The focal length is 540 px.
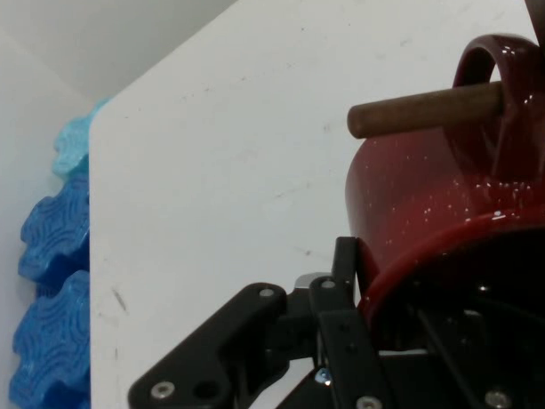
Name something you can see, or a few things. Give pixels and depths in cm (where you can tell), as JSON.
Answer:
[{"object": "wooden peg", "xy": [423, 110], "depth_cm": 14.5}, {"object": "red mug", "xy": [451, 222]}]

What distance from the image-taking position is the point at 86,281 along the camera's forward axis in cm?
52.0

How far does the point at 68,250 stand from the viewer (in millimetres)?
566

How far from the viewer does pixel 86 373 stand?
1.518ft

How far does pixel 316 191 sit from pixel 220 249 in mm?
86

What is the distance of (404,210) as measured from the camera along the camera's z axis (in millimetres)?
163

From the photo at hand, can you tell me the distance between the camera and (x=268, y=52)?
1.652 feet

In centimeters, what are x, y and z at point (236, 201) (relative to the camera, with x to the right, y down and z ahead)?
(-2.8, -0.2, 42.1)

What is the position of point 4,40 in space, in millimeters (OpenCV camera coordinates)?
(-434, -267, 879)

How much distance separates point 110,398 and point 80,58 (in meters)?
0.749

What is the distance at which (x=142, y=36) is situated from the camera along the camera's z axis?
963 mm

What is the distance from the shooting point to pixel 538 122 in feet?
0.439

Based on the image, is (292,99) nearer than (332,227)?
No

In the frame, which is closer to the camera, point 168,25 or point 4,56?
point 4,56

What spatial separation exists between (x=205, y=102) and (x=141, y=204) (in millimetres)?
116

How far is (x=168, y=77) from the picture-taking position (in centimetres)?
58.2

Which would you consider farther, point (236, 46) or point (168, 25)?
point (168, 25)

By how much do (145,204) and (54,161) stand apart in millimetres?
296
